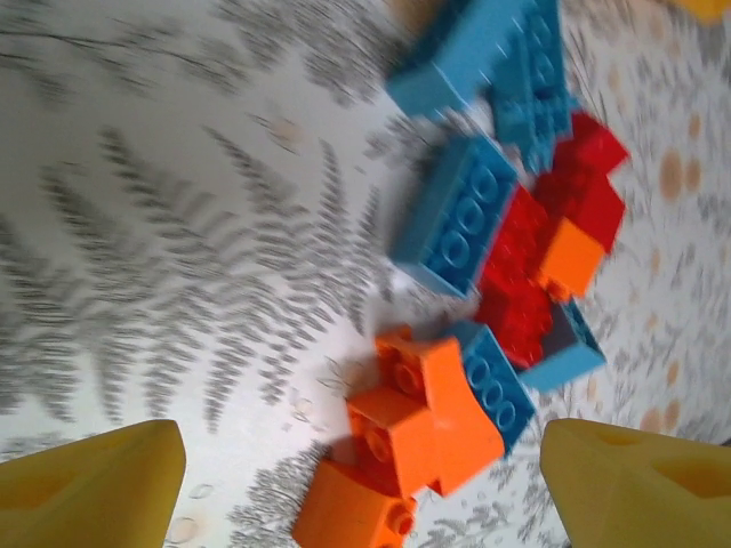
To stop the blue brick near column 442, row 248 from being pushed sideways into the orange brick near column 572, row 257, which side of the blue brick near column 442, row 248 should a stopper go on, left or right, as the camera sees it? right
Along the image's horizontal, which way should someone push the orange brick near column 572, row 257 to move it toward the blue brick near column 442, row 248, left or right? left
